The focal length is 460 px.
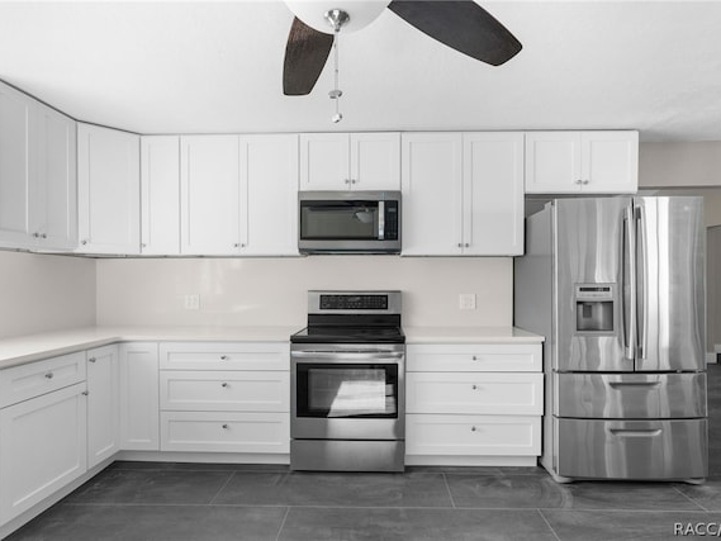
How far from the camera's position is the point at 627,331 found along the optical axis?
268 centimetres

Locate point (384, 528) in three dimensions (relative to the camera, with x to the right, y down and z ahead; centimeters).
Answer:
(12, 127, 227)

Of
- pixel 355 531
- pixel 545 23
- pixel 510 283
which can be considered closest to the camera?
pixel 545 23

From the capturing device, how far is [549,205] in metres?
2.82

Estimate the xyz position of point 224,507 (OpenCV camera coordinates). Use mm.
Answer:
(-724, 1269, 2486)

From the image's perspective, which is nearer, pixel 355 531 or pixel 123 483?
pixel 355 531

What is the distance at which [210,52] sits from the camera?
213 centimetres

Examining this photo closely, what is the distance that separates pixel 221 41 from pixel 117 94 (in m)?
0.96

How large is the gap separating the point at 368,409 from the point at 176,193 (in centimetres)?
202

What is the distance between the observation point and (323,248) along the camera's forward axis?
125 inches

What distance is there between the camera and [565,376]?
2.74m

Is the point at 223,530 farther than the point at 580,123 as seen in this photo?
No

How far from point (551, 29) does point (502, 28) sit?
0.66 m

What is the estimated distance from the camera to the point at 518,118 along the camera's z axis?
2.97 metres

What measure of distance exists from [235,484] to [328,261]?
5.46 feet

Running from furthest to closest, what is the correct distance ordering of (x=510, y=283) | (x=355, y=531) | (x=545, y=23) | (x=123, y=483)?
(x=510, y=283)
(x=123, y=483)
(x=355, y=531)
(x=545, y=23)

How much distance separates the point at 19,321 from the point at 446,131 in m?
3.06

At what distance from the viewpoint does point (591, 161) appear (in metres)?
3.16

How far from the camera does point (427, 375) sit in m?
2.95

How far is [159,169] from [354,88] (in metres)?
1.65

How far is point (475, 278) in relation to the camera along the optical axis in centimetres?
359

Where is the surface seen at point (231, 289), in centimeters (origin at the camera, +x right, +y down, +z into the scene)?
(-101, 15, 365)

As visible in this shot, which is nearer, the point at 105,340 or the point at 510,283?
the point at 105,340
